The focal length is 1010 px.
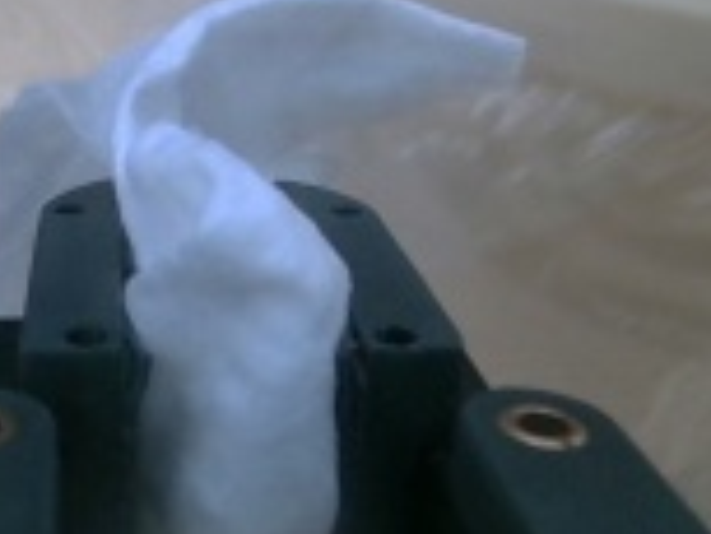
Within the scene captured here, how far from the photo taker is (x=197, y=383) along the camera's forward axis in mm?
80

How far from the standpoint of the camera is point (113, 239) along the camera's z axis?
91mm

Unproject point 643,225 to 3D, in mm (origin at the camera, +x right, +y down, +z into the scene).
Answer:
(38, -6, 150)

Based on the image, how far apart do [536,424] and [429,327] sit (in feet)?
0.035

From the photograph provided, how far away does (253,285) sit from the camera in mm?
81

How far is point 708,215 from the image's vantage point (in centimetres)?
14.6

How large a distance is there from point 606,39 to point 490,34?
0.058 ft

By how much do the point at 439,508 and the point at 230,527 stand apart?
0.016 metres

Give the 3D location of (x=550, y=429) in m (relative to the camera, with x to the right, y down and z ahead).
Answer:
(0.013, 0.011, 0.077)

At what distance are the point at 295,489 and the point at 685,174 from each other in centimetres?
8.3

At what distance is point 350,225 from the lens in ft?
0.324

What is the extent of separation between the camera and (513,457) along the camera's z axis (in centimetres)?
7.2

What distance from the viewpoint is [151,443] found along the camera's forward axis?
82 mm

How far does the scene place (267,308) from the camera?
8.0 centimetres
